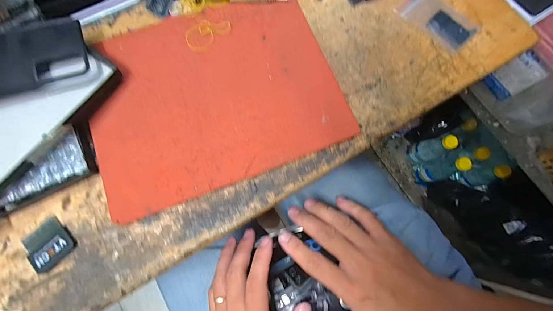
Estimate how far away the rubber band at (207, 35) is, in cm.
29.2
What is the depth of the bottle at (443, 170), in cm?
75.9
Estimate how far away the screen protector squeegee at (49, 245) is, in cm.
24.9
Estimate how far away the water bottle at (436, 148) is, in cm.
77.6
